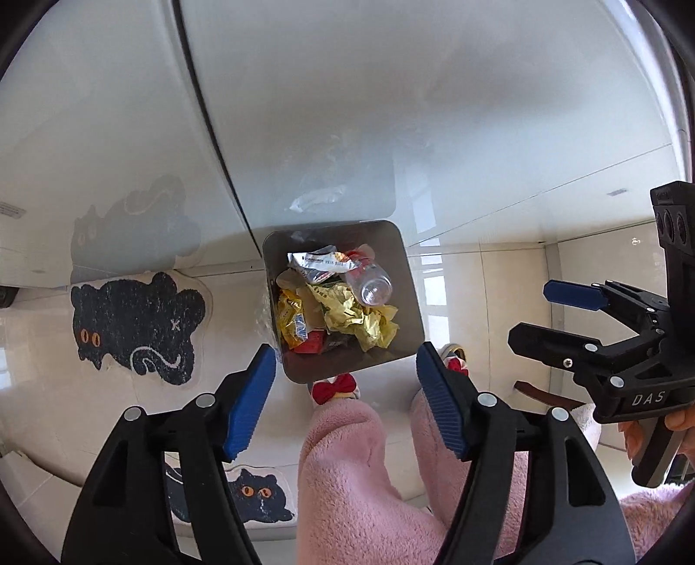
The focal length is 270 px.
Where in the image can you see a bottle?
(374, 287)

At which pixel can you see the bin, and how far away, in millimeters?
(408,278), 381 millimeters

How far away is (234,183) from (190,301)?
0.559 m

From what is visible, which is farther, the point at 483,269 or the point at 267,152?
the point at 483,269

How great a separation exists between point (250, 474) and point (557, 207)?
102.5 cm

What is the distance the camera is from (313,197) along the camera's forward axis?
10.49 inches

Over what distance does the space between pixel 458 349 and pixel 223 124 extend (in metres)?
0.849

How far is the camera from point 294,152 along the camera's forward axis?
0.167 metres

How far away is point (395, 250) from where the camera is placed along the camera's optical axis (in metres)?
0.391

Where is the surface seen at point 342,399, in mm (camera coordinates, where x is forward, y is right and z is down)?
(610, -15, 292)

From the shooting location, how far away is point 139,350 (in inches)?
22.55

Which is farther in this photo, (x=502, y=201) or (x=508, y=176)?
(x=502, y=201)

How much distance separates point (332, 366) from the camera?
0.360 m

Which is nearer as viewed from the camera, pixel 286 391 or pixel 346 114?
pixel 346 114

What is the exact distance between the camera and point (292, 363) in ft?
1.069

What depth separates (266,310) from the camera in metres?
0.680

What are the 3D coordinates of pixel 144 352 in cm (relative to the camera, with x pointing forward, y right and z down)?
(57.7, -57.8, 20.5)

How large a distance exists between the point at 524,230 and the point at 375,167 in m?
0.613

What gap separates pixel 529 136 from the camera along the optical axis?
146mm
